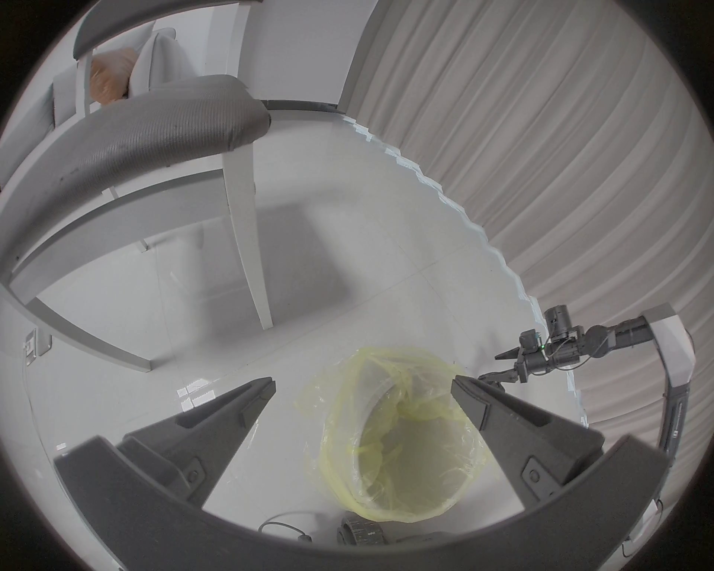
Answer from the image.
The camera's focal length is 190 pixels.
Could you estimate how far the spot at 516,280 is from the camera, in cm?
About 99.6 centimetres.
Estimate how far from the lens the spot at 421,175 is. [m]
1.202 metres from the camera.
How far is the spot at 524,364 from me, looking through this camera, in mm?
Depth: 311 millimetres.
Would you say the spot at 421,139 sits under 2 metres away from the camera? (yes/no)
yes
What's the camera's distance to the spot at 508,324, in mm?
Around 760 millimetres.
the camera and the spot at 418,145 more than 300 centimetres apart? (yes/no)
no
